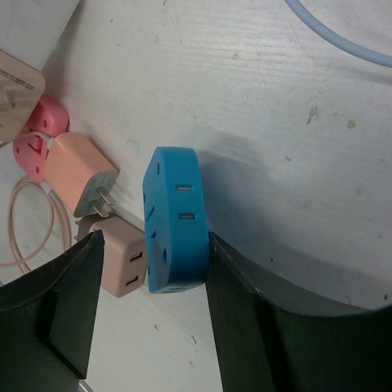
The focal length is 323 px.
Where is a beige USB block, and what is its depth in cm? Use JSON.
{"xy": [120, 261], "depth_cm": 19.1}
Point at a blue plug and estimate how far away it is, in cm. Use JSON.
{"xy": [173, 221], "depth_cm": 12.8}
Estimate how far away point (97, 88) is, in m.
0.219
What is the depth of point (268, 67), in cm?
14.1
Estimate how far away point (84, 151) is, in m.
0.213
